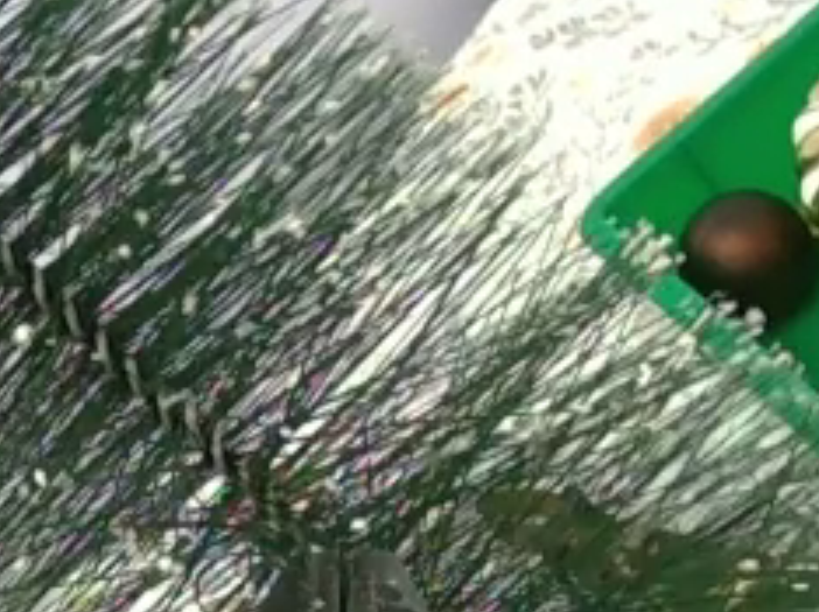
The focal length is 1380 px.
Question: Does the dark red ball at column 747, row 246 span less than 8 cm in width?
[A] Yes [B] No
Answer: A

Question: Right or left? Which way must the tree at column 26, row 278 be moved for it to appear horizontally centred in the photo?
[A] right [B] left
Answer: A

Question: Which way, left or right, should the dark red ball at column 747, row 246 be dragged across the image to reach the tree at column 26, row 278?
[A] right [B] left
Answer: B

Question: Select farther or closer: relative to the camera, which way must the tree at column 26, row 278 move to reach the dark red ball at column 747, row 246?
[A] farther [B] closer
Answer: A

